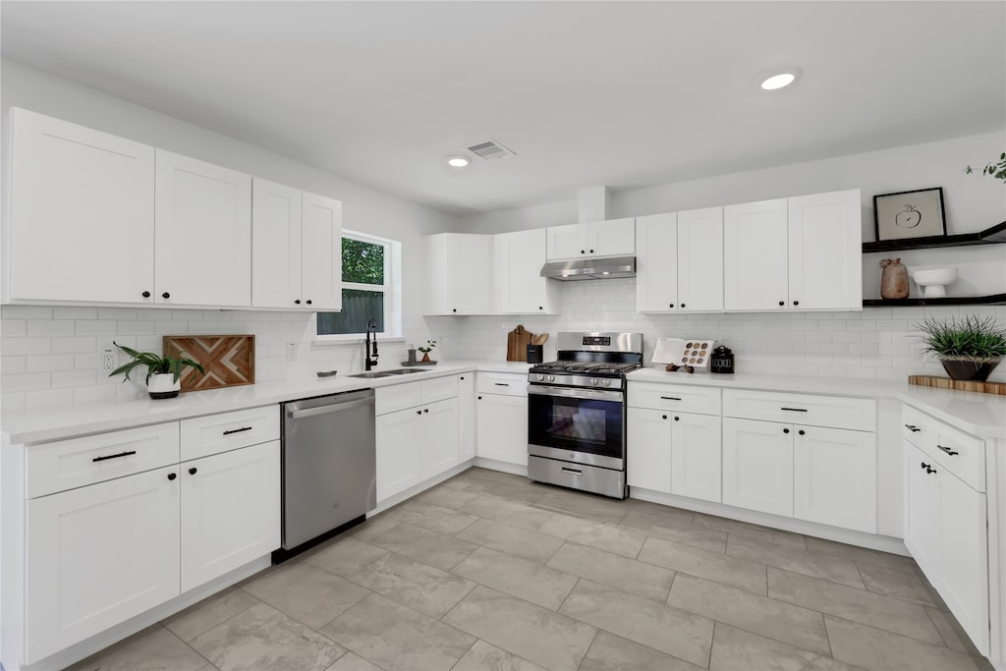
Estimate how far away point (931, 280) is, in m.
2.850
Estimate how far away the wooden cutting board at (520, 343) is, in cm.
455.9
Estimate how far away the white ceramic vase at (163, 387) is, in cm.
228.5
